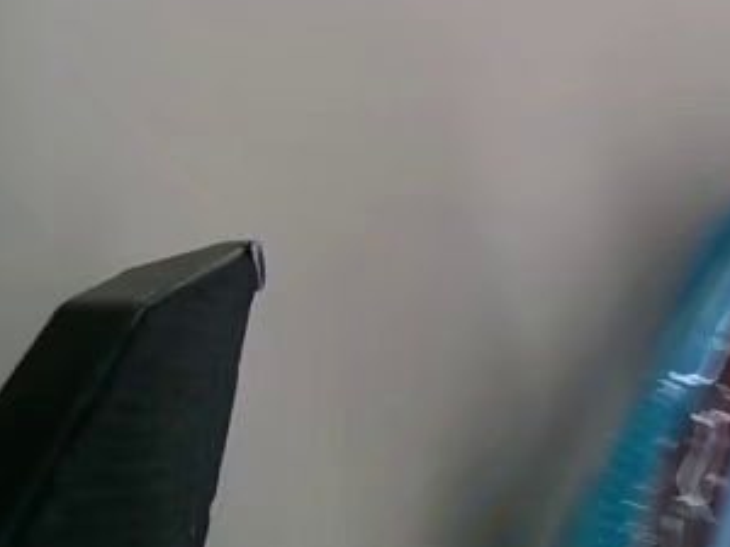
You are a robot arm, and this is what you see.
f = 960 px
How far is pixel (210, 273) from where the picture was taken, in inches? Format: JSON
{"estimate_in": 3.5}
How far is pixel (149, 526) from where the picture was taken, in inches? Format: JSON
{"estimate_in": 3.0}
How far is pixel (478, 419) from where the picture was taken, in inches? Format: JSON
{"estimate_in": 6.3}
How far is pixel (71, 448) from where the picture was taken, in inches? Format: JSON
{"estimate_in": 2.6}
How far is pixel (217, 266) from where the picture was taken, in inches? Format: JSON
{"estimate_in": 3.6}
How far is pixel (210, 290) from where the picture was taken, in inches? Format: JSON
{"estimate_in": 3.5}
